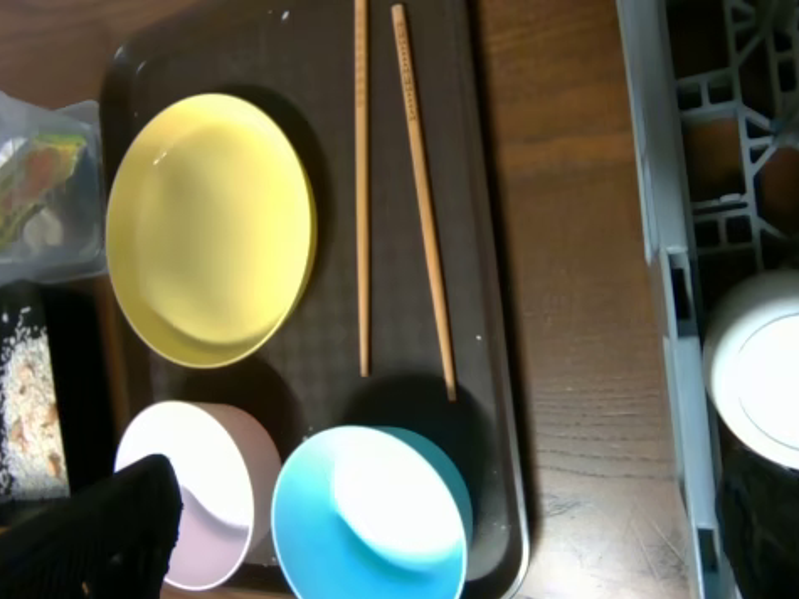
In this image, the closer of the light blue bowl located at [372, 505] and the white bowl located at [216, 445] to the gripper's fingertips is the light blue bowl.
Vertical direction in the photo, the white bowl located at [216, 445] to the pale yellow plate located at [212, 209]: up.
Which way the pale yellow plate located at [212, 209] moves to reach the light blue bowl located at [372, 505], left or right in the image: right.
